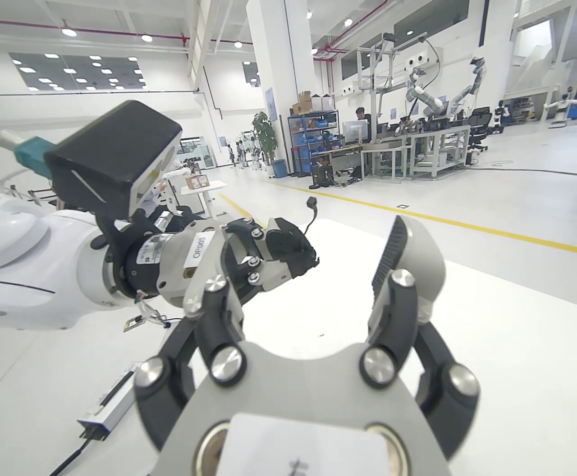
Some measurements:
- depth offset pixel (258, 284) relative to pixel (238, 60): -6.1 meters.
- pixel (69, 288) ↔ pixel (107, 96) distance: 8.2 meters.
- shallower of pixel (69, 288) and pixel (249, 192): Pixel (69, 288).
